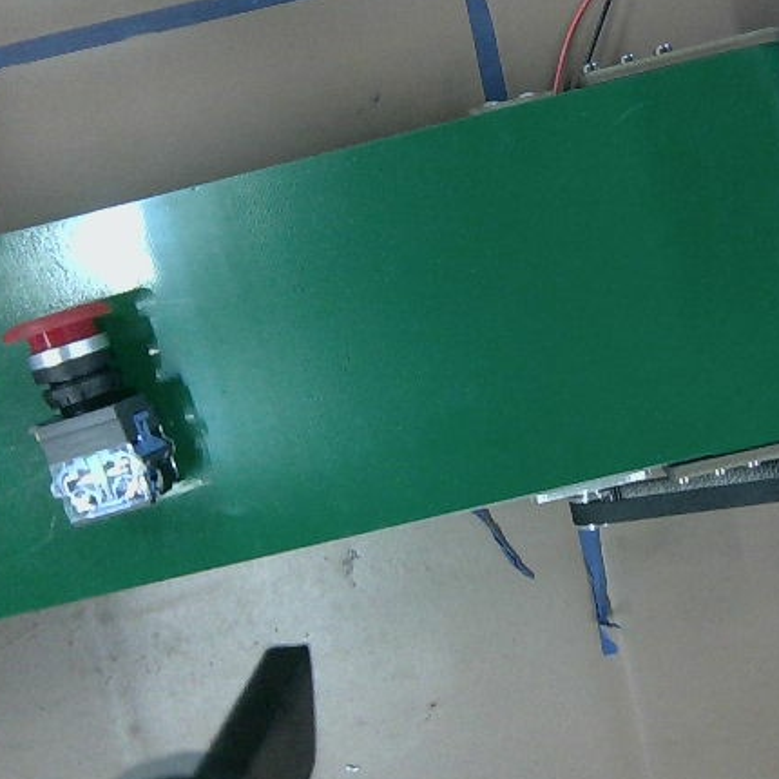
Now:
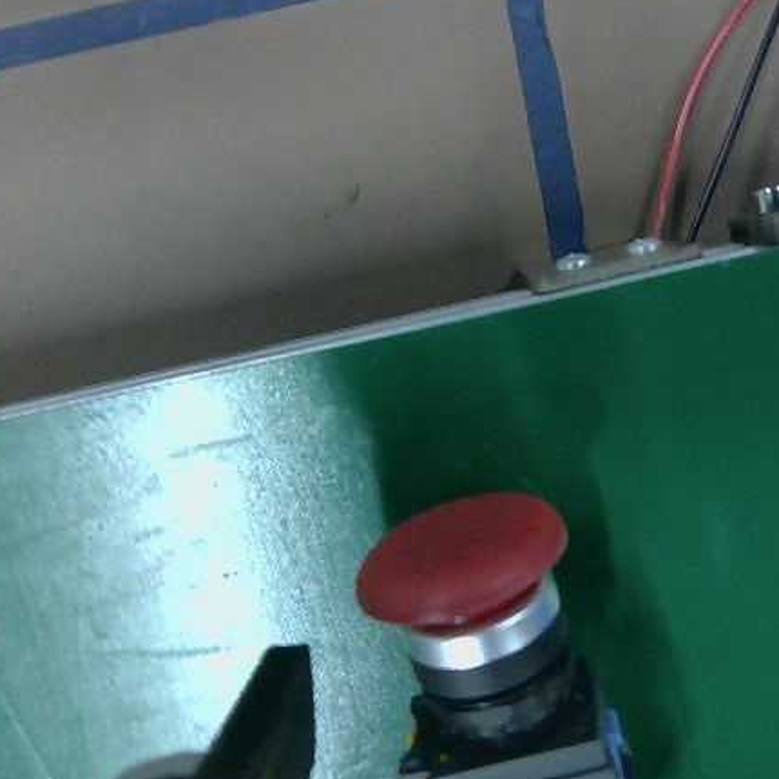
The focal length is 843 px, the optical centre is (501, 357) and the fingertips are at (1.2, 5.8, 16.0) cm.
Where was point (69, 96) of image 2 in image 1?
[211, 43]
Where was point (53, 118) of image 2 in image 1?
[201, 56]
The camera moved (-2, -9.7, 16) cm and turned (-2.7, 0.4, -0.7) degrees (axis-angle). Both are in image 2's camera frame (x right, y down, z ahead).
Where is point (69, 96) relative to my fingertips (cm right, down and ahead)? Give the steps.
In image 1: (211, 43)
Lens distortion: small
Corrected for the turn = (211, 43) rotated by (2.7, -0.4, 0.7) degrees = (203, -8)
Disparity in x = 203 - 69 = 134 px
Pixels from centre = 203 - 501 = -298 px
Depth = (focal length × move right - pixels from centre × move ahead) / disparity = (843 × (-2) - (-298) × 16) / 134 = (-1686 - (-4768)) / 134 = 3082 / 134 = 23.0 cm
Right of the camera = (x - centre x) × depth / focal length = (69 - 501) × 23.0 / 843 = -11.8 cm
Down from the camera = (y - centre y) × depth / focal length = (96 - 357) × 23.0 / 843 = -7.1 cm
From the fingertips = (right, down, depth) - fingertips = (-11.8, -7.1, 23.0) - (1.2, 5.8, 16.0) = (-13.0, -12.9, 7.0) cm
Would closing now pinch that exact spot? no
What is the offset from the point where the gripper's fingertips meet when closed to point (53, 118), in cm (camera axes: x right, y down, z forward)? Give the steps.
In image 1: (201, 56)
Lens distortion: small
Corrected for the turn = (201, 56) rotated by (2.7, -0.4, 0.7) degrees = (193, 6)
Disparity in x = 193 - 53 = 140 px
Pixels from centre = 193 - 501 = -308 px
Depth = (focal length × move right - pixels from centre × move ahead) / disparity = (843 × (-2) - (-308) × 16) / 140 = (-1686 - (-4928)) / 140 = 3242 / 140 = 23.2 cm
Right of the camera = (x - centre x) × depth / focal length = (53 - 501) × 23.2 / 843 = -12.3 cm
Down from the camera = (y - centre y) × depth / focal length = (118 - 357) × 23.2 / 843 = -6.6 cm
From the fingertips = (right, down, depth) - fingertips = (-12.3, -6.6, 23.2) - (1.2, 5.8, 16.0) = (-13.5, -12.4, 7.2) cm
Would closing now pinch that exact spot? no
